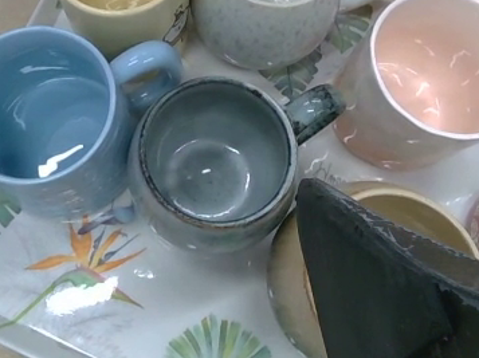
Does the pink cup @ (436, 81) fall inside the right half of the frame?
[A] yes
[B] no
=> [A]
If image x increased to the left instead, would the x of the pink cup @ (436, 81) minus the x of the light blue cup @ (40, 113) be positive or negative?
[A] positive
[B] negative
=> [B]
Which side of the image, left or right, is farther from the light blue cup @ (40, 113)?
[A] right
[B] left
=> [A]
